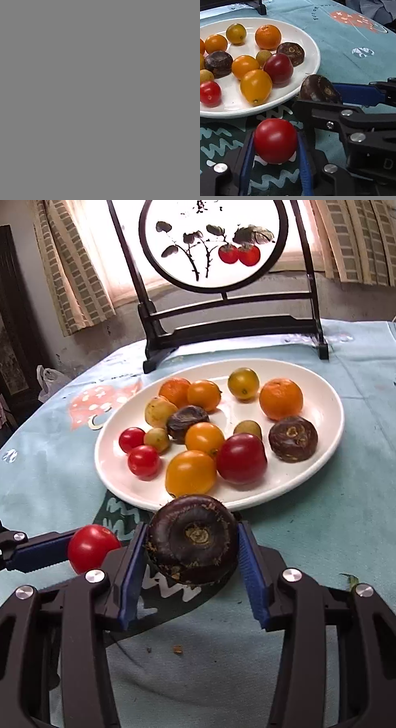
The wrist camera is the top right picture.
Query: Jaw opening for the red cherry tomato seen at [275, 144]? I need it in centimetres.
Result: 2.9 centimetres.
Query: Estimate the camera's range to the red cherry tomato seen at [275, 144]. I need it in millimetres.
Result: 104 millimetres.
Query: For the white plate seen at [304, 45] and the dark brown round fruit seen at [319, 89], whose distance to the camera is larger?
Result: The white plate.
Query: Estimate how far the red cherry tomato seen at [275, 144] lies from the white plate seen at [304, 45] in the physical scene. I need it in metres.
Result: 0.217 metres.
